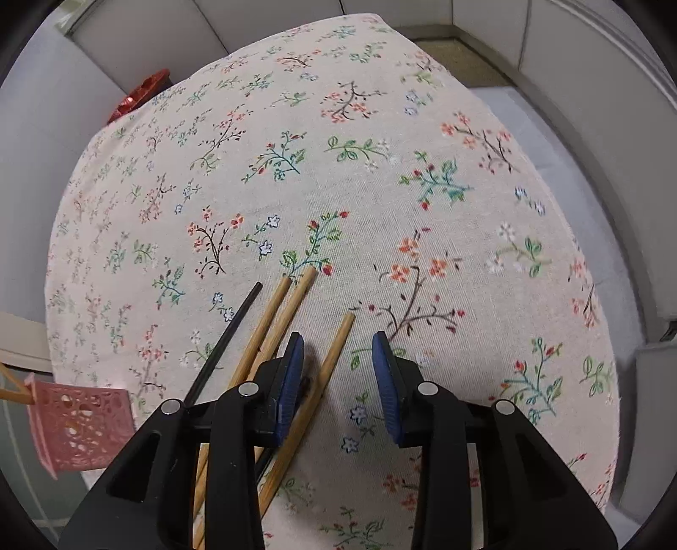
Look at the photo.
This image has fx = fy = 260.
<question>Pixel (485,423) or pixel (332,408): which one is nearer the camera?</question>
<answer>That would be pixel (485,423).</answer>
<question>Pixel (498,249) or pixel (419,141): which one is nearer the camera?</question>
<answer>That would be pixel (498,249).</answer>
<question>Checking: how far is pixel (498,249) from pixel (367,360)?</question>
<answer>About 3.5 inches apart.</answer>
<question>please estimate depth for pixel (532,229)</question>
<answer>The depth is 4.5 inches.</answer>
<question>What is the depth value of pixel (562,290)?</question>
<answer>Roughly 4.0 inches.</answer>
